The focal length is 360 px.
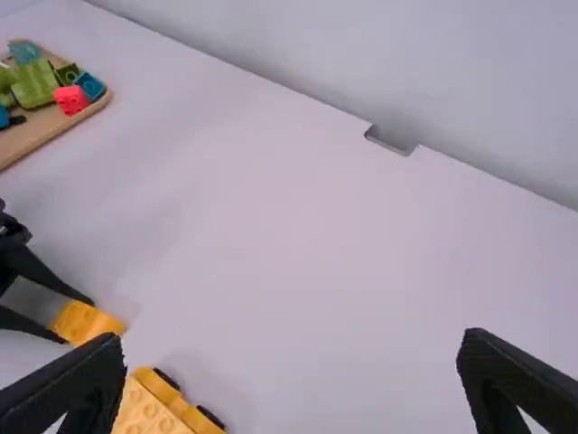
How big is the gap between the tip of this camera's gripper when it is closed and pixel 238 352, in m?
0.232

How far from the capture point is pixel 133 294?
0.340 metres

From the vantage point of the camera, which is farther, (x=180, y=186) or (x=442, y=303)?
(x=180, y=186)

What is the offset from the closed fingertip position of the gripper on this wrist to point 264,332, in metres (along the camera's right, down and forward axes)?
(-0.024, 0.065, 0.222)

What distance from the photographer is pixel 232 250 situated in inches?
14.39

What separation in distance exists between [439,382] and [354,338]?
0.250 feet

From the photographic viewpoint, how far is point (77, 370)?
0.075 meters

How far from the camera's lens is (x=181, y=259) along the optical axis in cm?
36.0

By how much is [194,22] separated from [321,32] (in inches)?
9.94

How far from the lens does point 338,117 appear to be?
486 millimetres

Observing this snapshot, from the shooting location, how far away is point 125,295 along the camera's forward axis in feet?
1.113

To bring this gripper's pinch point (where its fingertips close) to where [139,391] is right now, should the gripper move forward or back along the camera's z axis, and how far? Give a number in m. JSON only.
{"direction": "forward", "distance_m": 0.160}

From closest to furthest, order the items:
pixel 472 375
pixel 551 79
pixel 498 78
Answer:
pixel 472 375, pixel 551 79, pixel 498 78

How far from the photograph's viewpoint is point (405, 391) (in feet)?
0.943

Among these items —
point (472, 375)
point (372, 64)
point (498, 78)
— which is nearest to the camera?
point (472, 375)

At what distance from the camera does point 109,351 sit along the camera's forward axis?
89 mm

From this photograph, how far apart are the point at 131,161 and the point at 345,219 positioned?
27.5 centimetres

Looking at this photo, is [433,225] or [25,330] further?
[433,225]

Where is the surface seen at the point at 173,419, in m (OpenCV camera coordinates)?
(-0.082, 0.139, 0.247)

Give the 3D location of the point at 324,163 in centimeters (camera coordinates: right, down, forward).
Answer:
(4.2, -7.1, 43.6)

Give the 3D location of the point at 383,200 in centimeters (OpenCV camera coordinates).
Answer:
(10.5, -2.4, 40.1)

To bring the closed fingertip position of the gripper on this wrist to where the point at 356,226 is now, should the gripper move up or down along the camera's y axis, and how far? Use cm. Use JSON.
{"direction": "up", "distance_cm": 2.9}

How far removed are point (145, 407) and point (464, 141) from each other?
17.17 inches

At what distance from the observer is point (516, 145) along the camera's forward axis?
0.400 m

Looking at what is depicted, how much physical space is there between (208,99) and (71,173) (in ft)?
0.679

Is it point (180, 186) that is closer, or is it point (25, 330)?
point (25, 330)

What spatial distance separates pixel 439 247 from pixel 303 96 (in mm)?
288
